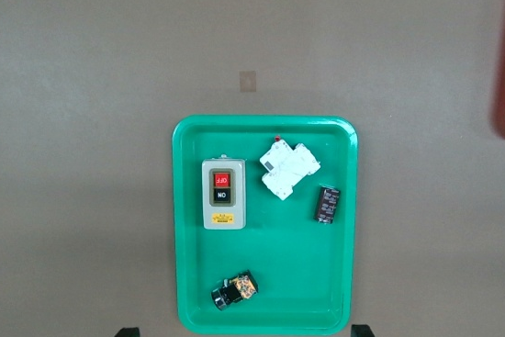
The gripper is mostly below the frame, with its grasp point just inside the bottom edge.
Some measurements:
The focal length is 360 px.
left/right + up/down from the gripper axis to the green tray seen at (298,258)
Shift 5.5 centimetres right and 6.5 centimetres down.
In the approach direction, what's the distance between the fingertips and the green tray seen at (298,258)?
That'd be 38.8 centimetres.
